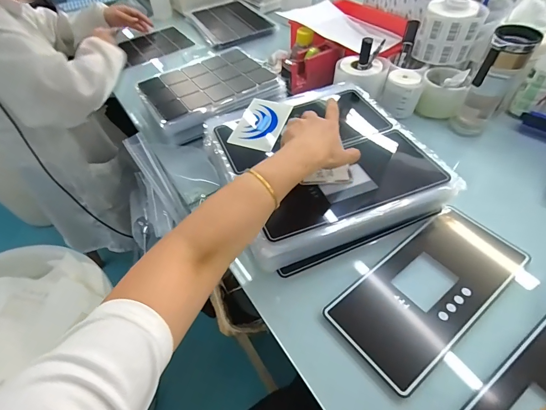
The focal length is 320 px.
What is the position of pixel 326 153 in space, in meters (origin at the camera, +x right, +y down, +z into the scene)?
(0.067, -0.066, 0.426)

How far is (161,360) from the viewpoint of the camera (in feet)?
0.750

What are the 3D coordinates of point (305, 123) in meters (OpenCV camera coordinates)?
(0.044, -0.114, 0.460)

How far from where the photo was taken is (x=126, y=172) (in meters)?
0.935

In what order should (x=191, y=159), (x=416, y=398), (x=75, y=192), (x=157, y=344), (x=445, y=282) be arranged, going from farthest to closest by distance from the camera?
(x=75, y=192)
(x=191, y=159)
(x=445, y=282)
(x=416, y=398)
(x=157, y=344)

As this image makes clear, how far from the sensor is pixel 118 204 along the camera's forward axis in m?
0.989

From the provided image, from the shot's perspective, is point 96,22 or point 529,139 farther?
point 96,22

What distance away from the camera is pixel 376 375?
40.6 centimetres

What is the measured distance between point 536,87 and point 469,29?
6.69 inches

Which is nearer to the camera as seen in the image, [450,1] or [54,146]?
[450,1]

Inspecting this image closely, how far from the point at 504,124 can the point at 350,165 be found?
16.17 inches

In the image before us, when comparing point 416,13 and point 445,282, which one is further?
point 416,13

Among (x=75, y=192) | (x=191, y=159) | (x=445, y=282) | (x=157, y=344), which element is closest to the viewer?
(x=157, y=344)

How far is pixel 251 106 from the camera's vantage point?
0.597 m

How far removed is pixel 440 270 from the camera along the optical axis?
488mm

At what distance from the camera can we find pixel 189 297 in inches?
11.10

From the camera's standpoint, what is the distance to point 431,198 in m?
0.488

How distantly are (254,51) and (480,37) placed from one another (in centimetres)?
58.6

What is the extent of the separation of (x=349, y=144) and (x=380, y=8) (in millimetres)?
538

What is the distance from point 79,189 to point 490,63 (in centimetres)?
101.2

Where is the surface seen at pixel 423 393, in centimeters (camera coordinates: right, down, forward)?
(16.9, 21.3, 38.7)

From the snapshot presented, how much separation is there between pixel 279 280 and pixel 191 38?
2.821 ft

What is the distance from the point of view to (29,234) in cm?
131.8
